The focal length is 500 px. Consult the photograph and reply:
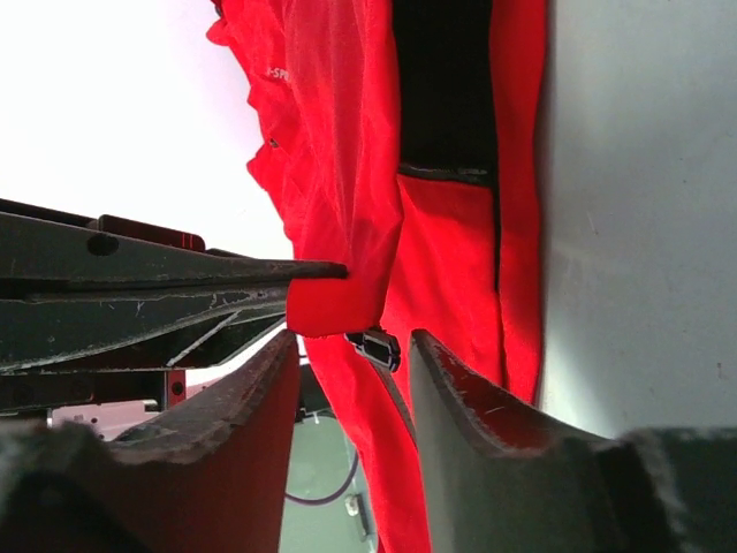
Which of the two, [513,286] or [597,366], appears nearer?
[597,366]

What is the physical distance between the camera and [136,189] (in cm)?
78.2

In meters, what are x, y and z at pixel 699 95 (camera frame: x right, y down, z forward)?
(0.049, -0.027, 0.074)

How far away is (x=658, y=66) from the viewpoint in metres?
0.08

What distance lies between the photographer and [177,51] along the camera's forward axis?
72.5cm

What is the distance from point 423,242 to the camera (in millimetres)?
204

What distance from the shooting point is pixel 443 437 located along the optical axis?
0.280 ft

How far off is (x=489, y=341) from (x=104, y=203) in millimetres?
782

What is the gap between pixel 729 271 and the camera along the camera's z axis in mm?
74

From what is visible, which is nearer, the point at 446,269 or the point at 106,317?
the point at 106,317

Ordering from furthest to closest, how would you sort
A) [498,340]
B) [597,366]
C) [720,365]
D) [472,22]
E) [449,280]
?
[449,280]
[498,340]
[472,22]
[597,366]
[720,365]

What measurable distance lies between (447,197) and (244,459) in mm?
115

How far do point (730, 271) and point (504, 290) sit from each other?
7.1cm

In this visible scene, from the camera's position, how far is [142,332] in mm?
156

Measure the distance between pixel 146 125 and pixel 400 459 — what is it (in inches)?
26.35

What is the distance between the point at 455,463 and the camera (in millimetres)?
77

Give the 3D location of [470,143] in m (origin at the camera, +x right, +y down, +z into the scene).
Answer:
(0.030, -0.039, 0.147)

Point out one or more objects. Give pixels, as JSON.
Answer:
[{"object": "small black zipper slider", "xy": [377, 346]}]
